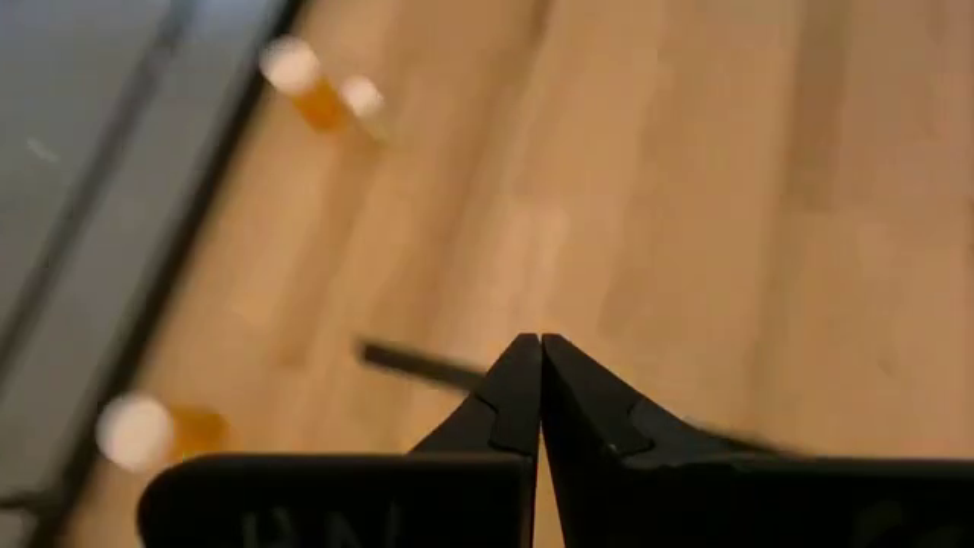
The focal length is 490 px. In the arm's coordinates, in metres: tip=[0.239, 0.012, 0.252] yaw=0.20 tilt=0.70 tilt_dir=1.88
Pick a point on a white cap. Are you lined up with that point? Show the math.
White cap: pixel (133, 433)
Spot straight below the gripper: (539, 429)
Offset right in the picture ≈ -0.272 m
Offset up in the picture ≈ -0.005 m
Picture right, in the arm's axes = (cos(yaw), sin(yaw)) = (cos(0.20), sin(0.20)) = (0.980, 0.199)
Picture up, in the arm's axes = (-sin(yaw), cos(yaw)) = (-0.199, 0.980)
Move = offset right × picture right + offset up × picture up = -0.272 × (0.980, 0.199) + (-0.005) × (-0.199, 0.980) = (-0.266, -0.059) m
Target = tip + move = (0.239, 0.012) + (-0.266, -0.059) = (-0.027, -0.047) m
Length of the move = √((-0.266)² + (-0.059)²) = 0.272 m
Lined up (within 0.02 m)? 0.272 ≥ 0.02, so no
